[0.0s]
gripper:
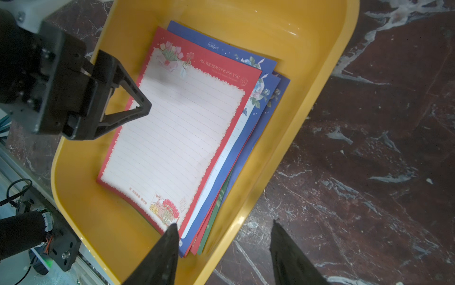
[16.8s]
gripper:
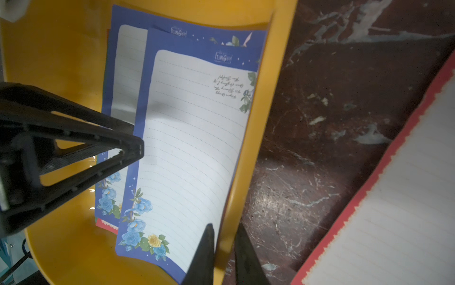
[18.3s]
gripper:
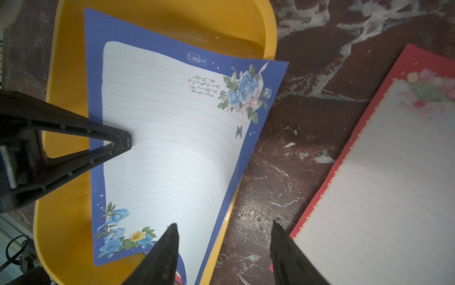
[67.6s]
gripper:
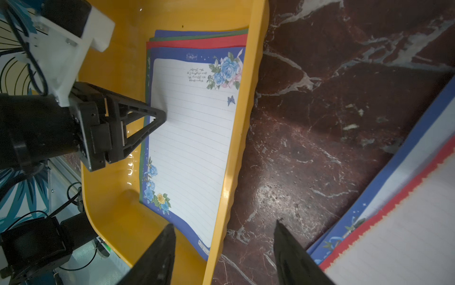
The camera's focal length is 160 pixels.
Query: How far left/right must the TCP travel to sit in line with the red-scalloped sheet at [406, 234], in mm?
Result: right 154
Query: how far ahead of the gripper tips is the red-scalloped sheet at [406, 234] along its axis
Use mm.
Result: 26
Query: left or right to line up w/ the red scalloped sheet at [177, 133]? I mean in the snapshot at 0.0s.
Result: left
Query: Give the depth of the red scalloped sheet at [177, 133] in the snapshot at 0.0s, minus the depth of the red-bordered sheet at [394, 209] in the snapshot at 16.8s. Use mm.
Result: 117
